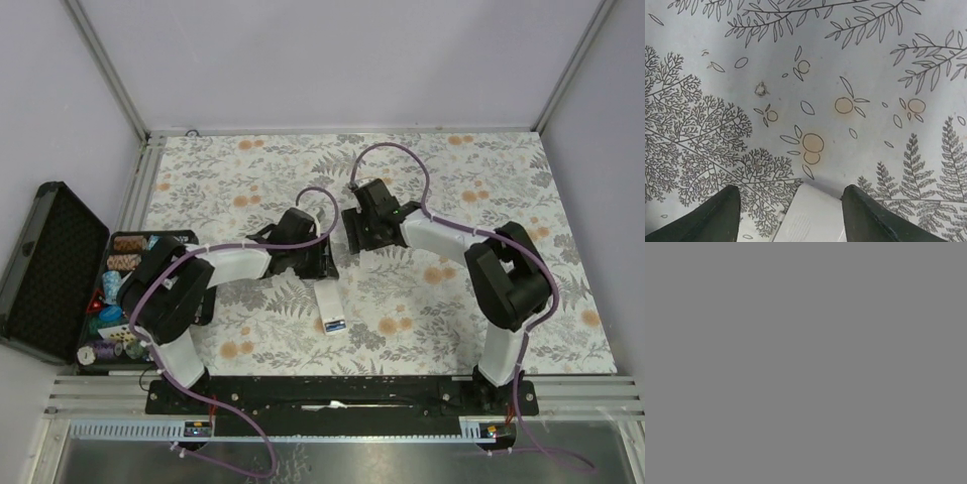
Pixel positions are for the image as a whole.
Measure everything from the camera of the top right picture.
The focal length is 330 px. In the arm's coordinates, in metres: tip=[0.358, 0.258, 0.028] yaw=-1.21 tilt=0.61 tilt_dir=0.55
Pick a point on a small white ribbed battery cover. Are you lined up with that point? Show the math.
Small white ribbed battery cover: at (811, 228)
Where the gripper would land if lowered vertically: (797, 175)
Gap right in the picture ≈ 0.008 m
Gap up in the picture ≈ -0.028 m
Picture right, in the arm's axes = (cos(yaw), sin(yaw)) = (cos(-1.21), sin(-1.21)) = (0.353, -0.936)
Picture up, in the arm's axes = (-sin(yaw), cos(yaw)) = (0.936, 0.353)
Move = gap right * picture right + gap up * picture up = 0.008 * (0.353, -0.936) + (-0.028) * (0.936, 0.353) = (-0.023, -0.017) m
Target = tip + move = (0.358, 0.258) + (-0.023, -0.017) = (0.335, 0.241) m
Length of the move = sqrt((-0.023)^2 + (-0.017)^2) = 0.029 m
Lined up (within 0.02 m)? 0.029 >= 0.02, so no
